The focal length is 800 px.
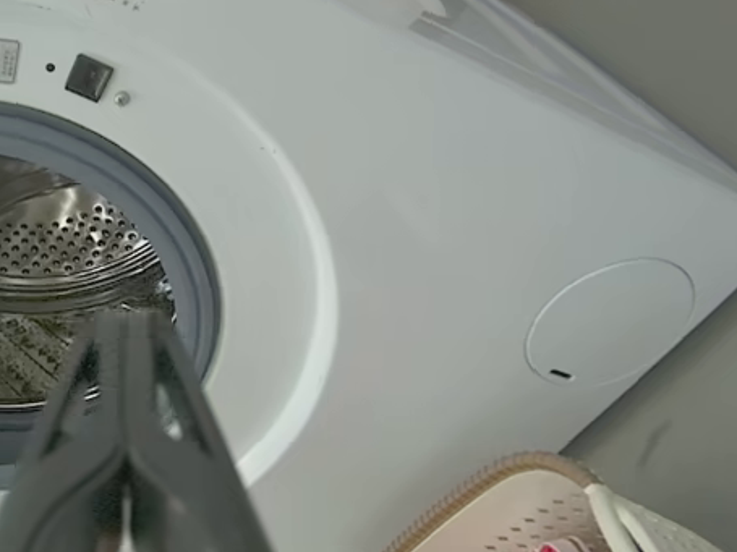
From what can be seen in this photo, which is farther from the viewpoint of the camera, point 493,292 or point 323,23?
point 493,292

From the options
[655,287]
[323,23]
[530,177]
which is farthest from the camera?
[655,287]

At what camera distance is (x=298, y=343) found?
1.909 ft

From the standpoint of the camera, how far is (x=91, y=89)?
1.424 feet

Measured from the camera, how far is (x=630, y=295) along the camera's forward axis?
61.1 cm

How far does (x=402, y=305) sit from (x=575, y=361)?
148 millimetres

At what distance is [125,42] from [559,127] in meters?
0.254

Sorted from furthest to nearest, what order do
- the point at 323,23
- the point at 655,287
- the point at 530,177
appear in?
the point at 655,287 > the point at 530,177 > the point at 323,23

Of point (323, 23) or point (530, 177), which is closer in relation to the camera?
point (323, 23)

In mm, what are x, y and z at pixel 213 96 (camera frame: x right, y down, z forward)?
(-86, -103, 453)

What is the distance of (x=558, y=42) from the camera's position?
3.052 feet

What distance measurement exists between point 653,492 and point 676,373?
9.1 cm

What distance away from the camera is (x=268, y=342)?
57.5cm

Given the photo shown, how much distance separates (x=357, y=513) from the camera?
27.11 inches

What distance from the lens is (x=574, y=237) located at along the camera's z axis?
566mm

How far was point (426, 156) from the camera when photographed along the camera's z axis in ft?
1.634

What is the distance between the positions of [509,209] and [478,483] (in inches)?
7.22

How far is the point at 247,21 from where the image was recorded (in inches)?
16.49

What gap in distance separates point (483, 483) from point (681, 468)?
0.160 meters

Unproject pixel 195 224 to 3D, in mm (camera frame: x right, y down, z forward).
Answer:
(-108, -34, 506)

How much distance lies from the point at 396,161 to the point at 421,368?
17.2 cm

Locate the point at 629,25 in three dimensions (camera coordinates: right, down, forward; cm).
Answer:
(23.3, -23.6, 85.8)
